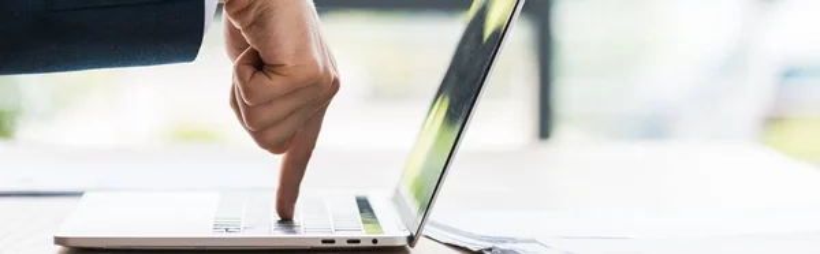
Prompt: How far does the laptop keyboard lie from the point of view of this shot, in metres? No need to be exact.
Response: 1.15 metres

